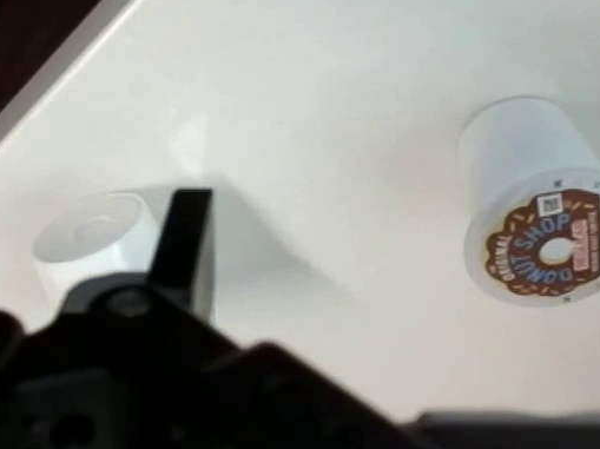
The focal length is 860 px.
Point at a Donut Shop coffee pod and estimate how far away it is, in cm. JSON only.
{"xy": [555, 222], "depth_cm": 22.7}
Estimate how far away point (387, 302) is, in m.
0.31
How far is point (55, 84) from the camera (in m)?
0.26
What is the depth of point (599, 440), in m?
0.09
